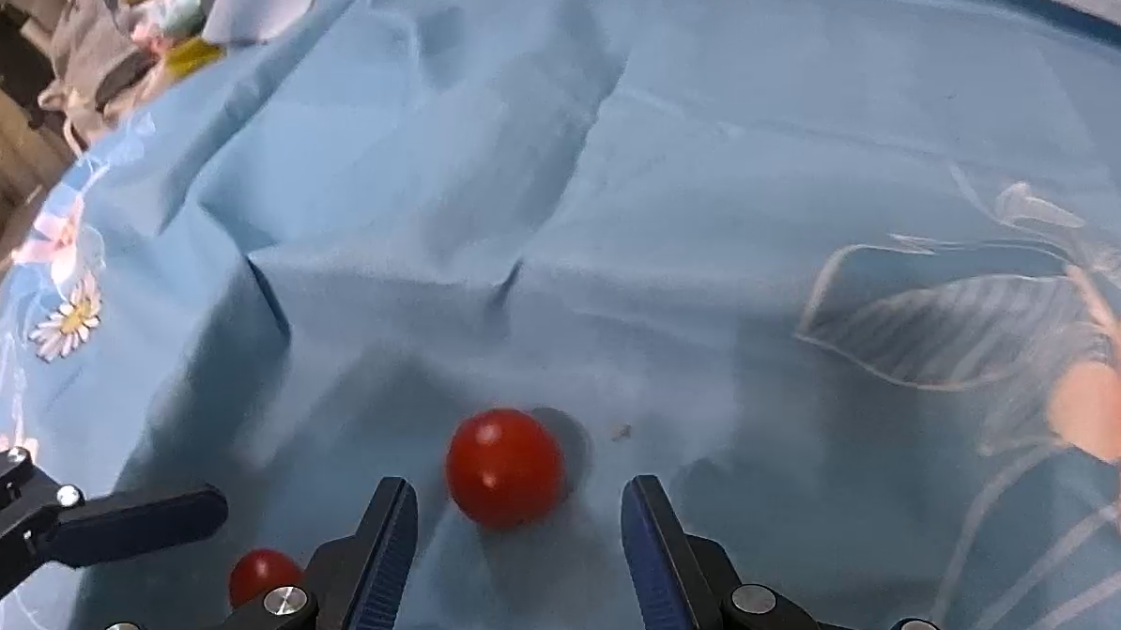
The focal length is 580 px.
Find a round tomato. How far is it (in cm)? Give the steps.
Location: (503, 468)
Opposite edges: (491, 409), (517, 528)
Apparent size = sqrt((517 - 491)^2 + (528 - 409)^2) = 122 px
Physical size ≈ 3.1 cm
Distance = focal length * physical size / apparent size = 580 * 3.1 / 122 = 14.7 cm
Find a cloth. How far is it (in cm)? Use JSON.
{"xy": [715, 147], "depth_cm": 20.2}
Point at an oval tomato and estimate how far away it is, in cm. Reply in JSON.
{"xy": [258, 574], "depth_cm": 14.1}
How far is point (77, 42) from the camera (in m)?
0.43
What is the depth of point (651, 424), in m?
0.16
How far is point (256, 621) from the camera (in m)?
0.07
